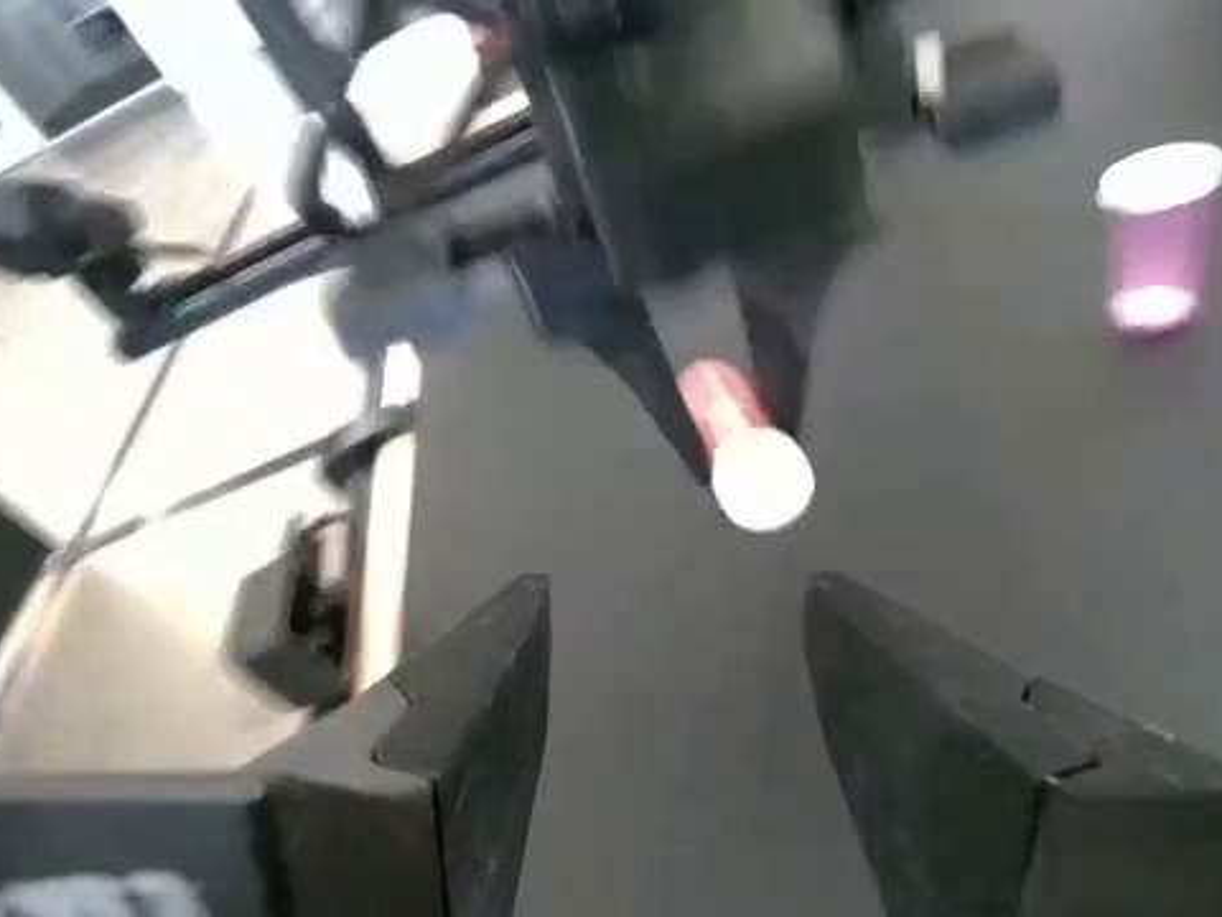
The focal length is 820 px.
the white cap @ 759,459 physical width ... 0.028m.
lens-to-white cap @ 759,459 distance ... 0.236m.
